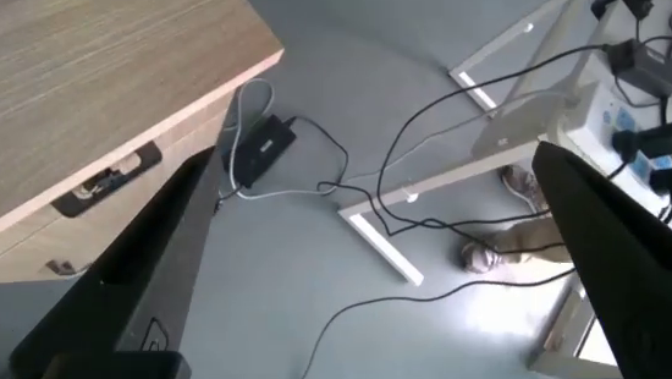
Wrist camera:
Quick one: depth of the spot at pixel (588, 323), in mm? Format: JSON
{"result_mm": 1283}

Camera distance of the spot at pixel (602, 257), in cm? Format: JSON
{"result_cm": 8.9}

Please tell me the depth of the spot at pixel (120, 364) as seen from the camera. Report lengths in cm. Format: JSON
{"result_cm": 6.1}

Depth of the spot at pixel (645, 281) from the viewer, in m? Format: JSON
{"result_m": 0.076}

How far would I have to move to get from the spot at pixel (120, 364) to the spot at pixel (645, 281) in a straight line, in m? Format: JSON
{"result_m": 0.094}

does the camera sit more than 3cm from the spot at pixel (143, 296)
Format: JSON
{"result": true}

